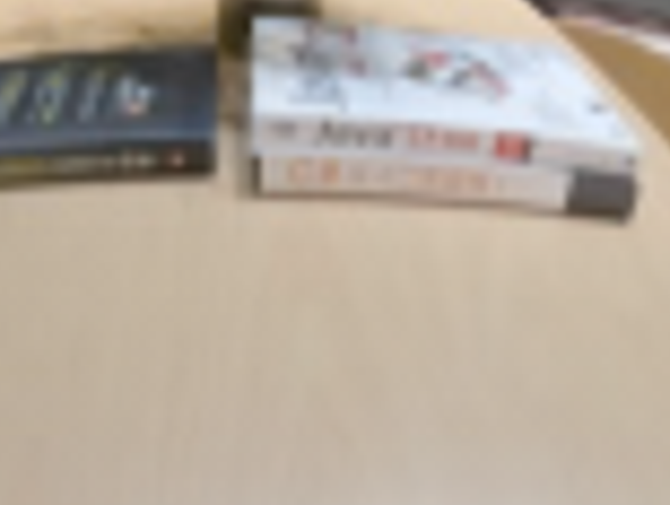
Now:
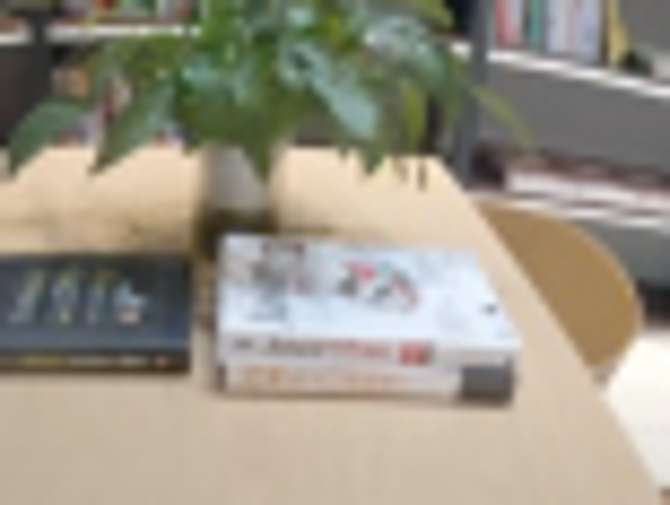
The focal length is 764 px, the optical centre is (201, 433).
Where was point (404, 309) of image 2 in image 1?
[491, 97]
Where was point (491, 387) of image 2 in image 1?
[607, 199]
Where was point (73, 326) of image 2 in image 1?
[61, 125]
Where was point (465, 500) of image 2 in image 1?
[597, 337]
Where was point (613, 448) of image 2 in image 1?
out of view
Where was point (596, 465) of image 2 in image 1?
out of view
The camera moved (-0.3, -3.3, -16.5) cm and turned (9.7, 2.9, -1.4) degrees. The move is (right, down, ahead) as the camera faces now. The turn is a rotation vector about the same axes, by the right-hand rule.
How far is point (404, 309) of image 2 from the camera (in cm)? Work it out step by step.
In image 1: (491, 97)
Lens distortion: too large to triangulate
Estimated depth ≈ 66.9 cm
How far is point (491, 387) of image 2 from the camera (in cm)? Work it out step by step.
In image 1: (607, 199)
Lens distortion: too large to triangulate
Estimated depth ≈ 64.0 cm
